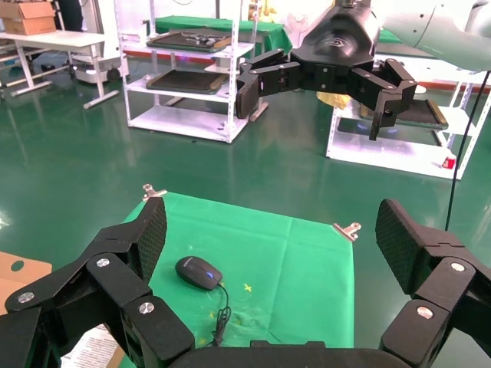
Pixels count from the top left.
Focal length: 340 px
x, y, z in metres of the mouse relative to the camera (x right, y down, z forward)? [-0.120, 0.169, 0.685]
